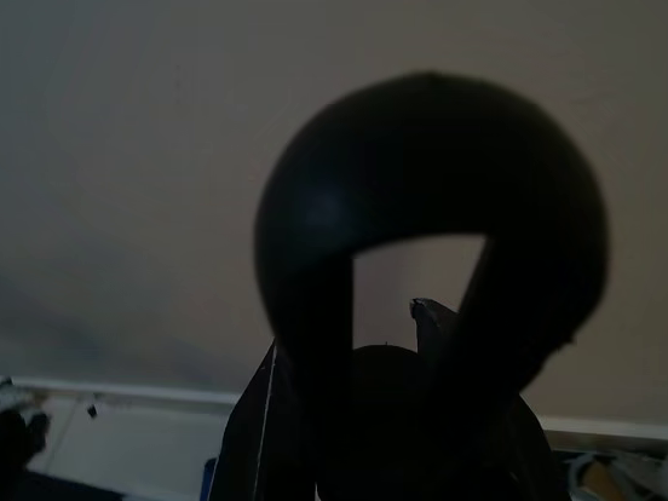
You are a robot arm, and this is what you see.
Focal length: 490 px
(1) How far is the spot at (543,462) from where the picture was taken?
(A) 2 inches
(B) 3 inches
Solution: (B)
(2) How far away from the viewer does the spot at (26,163) sit?
(A) 30 inches
(B) 14 inches
Solution: (B)
(3) Camera distance of the spot at (283,5)?
(A) 17 inches
(B) 9 inches
(C) 70 inches
(D) 35 inches
Solution: (B)
(4) Is the spot at (516,461) farther from the camera than the spot at (199,297), or is it the other way around?
(A) the spot at (516,461)
(B) the spot at (199,297)
Solution: (B)
(5) The spot at (40,179) is how far from the camera?
(A) 4 inches
(B) 15 inches
(C) 8 inches
(D) 27 inches
Solution: (B)
(6) What's the distance from my viewpoint to the spot at (477,22)?
(A) 8 inches
(B) 17 inches
(C) 4 inches
Solution: (A)
